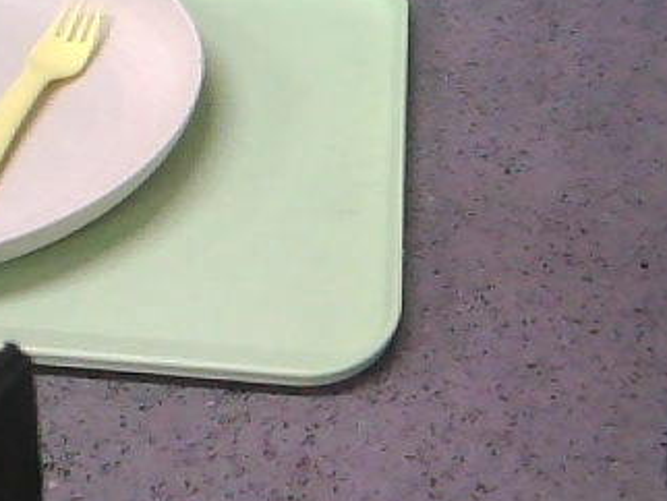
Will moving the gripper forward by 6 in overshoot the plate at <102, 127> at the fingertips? nope
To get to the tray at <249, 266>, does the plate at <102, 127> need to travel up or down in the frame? down
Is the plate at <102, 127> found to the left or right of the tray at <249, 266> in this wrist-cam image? left
